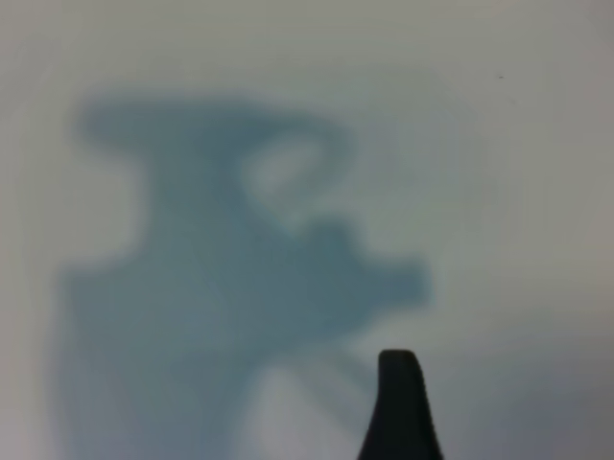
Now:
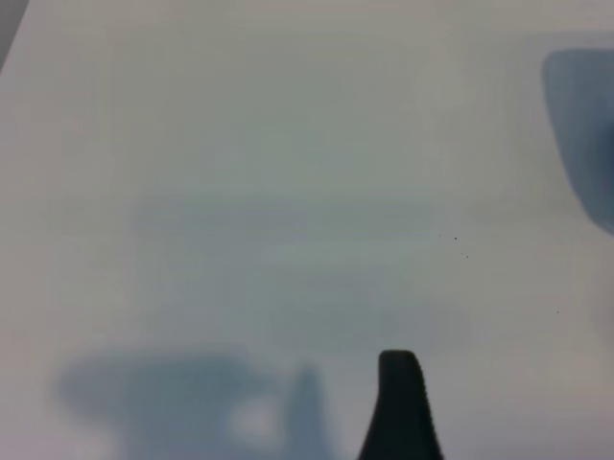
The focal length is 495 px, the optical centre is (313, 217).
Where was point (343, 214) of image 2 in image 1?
[368, 84]
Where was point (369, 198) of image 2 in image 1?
[400, 63]
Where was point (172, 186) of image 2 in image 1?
[158, 48]
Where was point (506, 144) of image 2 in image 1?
out of view
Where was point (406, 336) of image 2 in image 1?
[433, 234]
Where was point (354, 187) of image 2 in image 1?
[382, 47]
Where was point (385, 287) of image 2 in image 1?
[413, 177]
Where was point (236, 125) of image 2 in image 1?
out of view
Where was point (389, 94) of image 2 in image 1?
out of view
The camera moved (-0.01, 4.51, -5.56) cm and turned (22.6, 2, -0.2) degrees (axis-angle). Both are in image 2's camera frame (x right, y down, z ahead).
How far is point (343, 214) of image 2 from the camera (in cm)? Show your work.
Same point in image 1: (368, 84)
Lens distortion: small
With the camera's turn undone = (368, 84) rotated by (-22.6, -2, 0.2) degrees = (349, 283)
Parallax in y = 283 - 214 = 69 px
Pixels from centre = 283 - 217 = 66 px
Depth = (focal length × move down - pixels from centre × move ahead) / parallax = (495 × 4.51 - 66 × (-5.56)) / 69 = (2232.45 - (-366.96)) / 69 = 2599.41 / 69 = 37.7 cm
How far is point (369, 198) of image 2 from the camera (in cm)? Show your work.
Same point in image 1: (400, 63)
Lens distortion: small
With the camera's turn undone = (400, 63) rotated by (-22.6, -2, 0.2) degrees = (379, 264)
Parallax in y = 264 - 198 = 66 px
Pixels from centre = 264 - 217 = 47 px
Depth = (focal length × move down - pixels from centre × move ahead) / parallax = (495 × 4.51 - 47 × (-5.56)) / 66 = (2232.45 - (-261.32)) / 66 = 2493.77 / 66 = 37.8 cm
